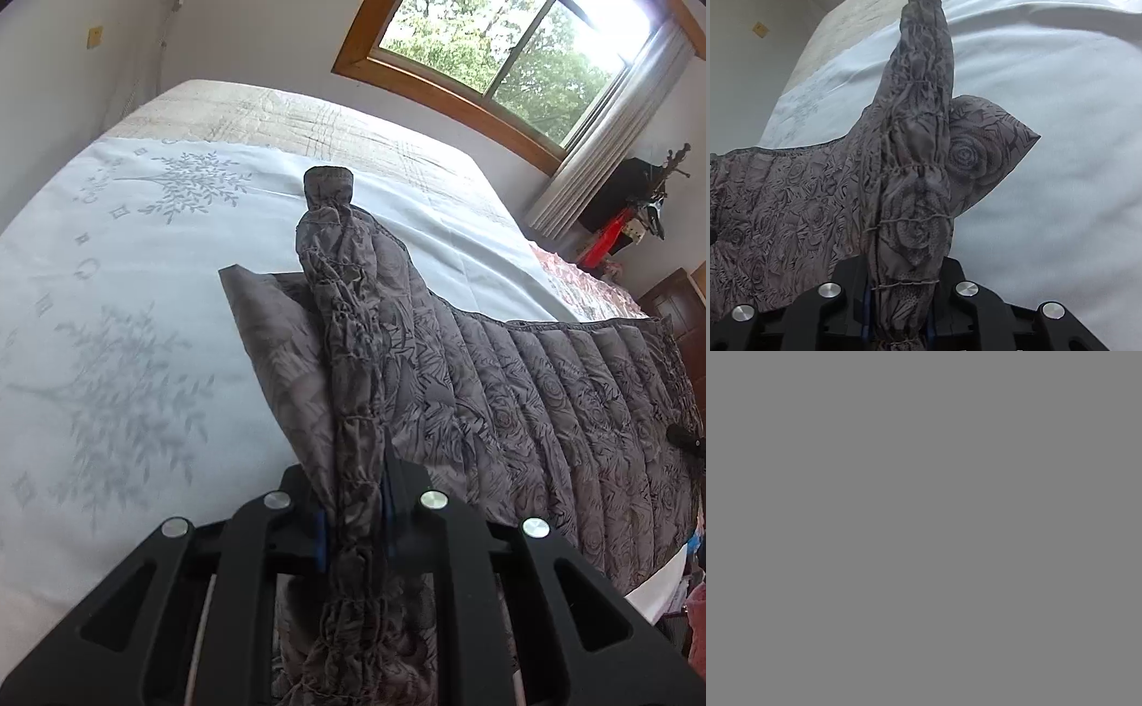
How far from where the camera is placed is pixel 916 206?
8.4 cm

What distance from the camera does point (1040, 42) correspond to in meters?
0.323

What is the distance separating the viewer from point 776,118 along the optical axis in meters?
0.778

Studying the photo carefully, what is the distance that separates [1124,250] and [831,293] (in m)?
0.225

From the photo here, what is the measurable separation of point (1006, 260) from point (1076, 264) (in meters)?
0.065

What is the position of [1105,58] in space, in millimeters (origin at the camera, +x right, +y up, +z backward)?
(212, 129, -262)

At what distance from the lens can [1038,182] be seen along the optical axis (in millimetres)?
259

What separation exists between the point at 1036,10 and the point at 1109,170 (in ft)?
0.894

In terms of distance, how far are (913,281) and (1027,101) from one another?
27.7 cm

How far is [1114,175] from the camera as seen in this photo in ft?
0.713

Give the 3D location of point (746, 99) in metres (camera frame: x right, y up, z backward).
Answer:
(-0.931, 0.396, -1.239)

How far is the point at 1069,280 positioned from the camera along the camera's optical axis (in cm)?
20.5

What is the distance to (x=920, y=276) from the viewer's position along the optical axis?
3.14 inches

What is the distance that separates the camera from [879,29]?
62.6 centimetres

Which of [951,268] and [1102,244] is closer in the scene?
[951,268]

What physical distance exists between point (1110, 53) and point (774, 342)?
0.373 meters

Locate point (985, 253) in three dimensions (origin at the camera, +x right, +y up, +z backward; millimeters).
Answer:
(57, -73, -260)

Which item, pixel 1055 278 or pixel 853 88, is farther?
pixel 853 88

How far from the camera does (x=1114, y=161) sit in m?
0.222

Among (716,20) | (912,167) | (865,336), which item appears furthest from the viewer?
(716,20)

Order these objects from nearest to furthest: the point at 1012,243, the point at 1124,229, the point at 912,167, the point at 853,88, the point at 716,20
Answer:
the point at 912,167 < the point at 1124,229 < the point at 1012,243 < the point at 853,88 < the point at 716,20

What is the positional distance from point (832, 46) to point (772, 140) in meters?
0.337

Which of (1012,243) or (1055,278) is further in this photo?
(1012,243)
